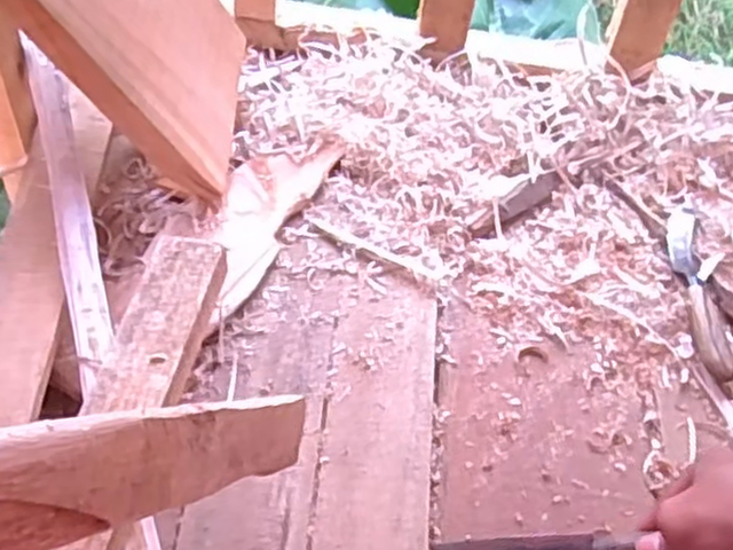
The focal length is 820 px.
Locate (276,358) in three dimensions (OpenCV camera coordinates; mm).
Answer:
(-74, 68, 669)

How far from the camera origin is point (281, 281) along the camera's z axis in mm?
714

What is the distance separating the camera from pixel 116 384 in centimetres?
54.8

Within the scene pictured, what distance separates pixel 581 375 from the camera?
68.7cm

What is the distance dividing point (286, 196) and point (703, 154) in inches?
17.00

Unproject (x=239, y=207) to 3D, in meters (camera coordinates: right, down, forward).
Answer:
(-0.114, -0.060, 0.739)

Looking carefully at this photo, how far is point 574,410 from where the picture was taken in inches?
26.29

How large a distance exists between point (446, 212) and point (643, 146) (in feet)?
0.76

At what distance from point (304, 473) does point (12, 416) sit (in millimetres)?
209

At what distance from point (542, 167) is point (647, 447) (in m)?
0.29

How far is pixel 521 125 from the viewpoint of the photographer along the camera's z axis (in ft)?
2.70

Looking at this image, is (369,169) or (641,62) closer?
(369,169)

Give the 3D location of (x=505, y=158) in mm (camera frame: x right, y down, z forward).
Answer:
(137, -114, 803)

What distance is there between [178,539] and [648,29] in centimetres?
66.7

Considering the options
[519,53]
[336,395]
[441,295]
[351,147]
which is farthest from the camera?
[519,53]

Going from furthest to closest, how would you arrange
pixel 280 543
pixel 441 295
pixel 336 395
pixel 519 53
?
pixel 519 53, pixel 441 295, pixel 336 395, pixel 280 543

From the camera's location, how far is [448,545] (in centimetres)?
58.1

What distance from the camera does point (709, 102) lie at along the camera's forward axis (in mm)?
851

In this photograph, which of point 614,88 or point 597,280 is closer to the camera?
point 597,280

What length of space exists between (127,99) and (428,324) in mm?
302

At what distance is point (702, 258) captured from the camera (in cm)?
76.3

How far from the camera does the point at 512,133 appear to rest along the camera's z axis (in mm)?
816

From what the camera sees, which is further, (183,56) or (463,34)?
(463,34)
